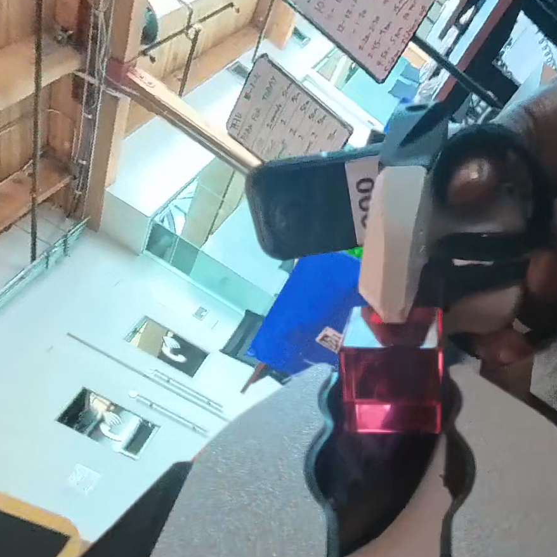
* **the surface at 107,540 to the surface at 49,493 dist (centimeters):** 526.0
* **closer to camera (the surface at 523,215 vs the surface at 49,493):** surface at 523,215
* **distance from the surface at 134,441 to the surface at 268,186 (centimeters):** 532.7
* **more remote of the surface at 134,441 and the surface at 107,540:** surface at 134,441
* **the surface at 268,186 depth estimate (centimeters):** 26.2
